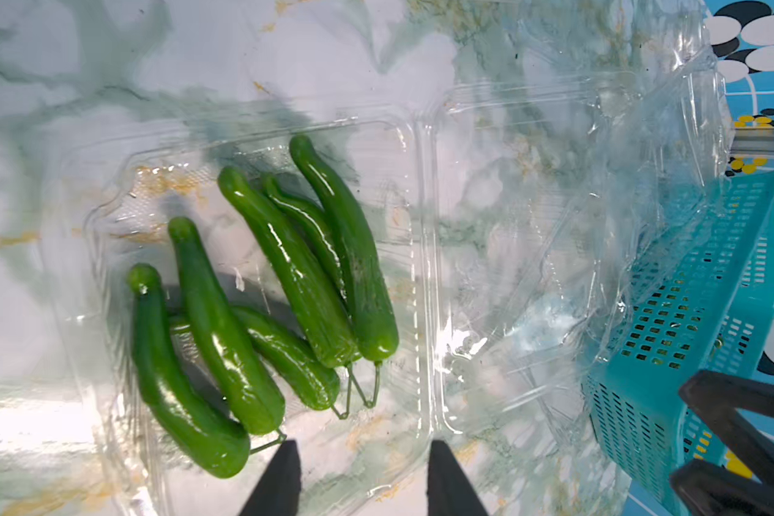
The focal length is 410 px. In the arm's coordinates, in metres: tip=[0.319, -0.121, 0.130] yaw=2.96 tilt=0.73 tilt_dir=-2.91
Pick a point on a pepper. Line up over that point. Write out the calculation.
Pepper: pixel (223, 343)
Spot straight below the gripper: (208, 328)
Offset right in the picture ≈ 0.004 m
Offset up in the picture ≈ -0.007 m
Picture right, in the arm's axes = (cos(yaw), sin(yaw)) = (cos(2.96), sin(2.96)) = (-0.984, 0.181)
Picture up, in the arm's axes = (-sin(yaw), cos(yaw)) = (-0.181, -0.984)
Move = offset right * picture right + offset up * picture up = 0.004 * (-0.984, 0.181) + (-0.007) * (-0.181, -0.984) = (-0.003, 0.008) m
Target = tip + move = (0.319, -0.121) + (-0.003, 0.008) = (0.316, -0.113) m
Distance to move = sqrt((-0.003)^2 + 0.008^2) = 0.009 m
Lined up before moving (within 0.02 m)? 0.009 < 0.02, so yes
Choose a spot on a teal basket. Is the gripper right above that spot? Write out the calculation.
Teal basket: pixel (697, 325)
Spot straight below the gripper: (208, 328)
Offset right in the picture ≈ 0.409 m
Offset up in the picture ≈ -0.088 m
Picture right, in the arm's axes = (cos(yaw), sin(yaw)) = (cos(2.96), sin(2.96)) = (-0.984, 0.181)
Picture up, in the arm's axes = (-sin(yaw), cos(yaw)) = (-0.181, -0.984)
Move = offset right * picture right + offset up * picture up = 0.409 * (-0.984, 0.181) + (-0.088) * (-0.181, -0.984) = (-0.387, 0.161) m
Target = tip + move = (0.319, -0.121) + (-0.387, 0.161) = (-0.068, 0.040) m
Distance to move = sqrt((-0.387)^2 + 0.161^2) = 0.419 m
Lined up (within 0.02 m)? 0.419 >= 0.02, so no
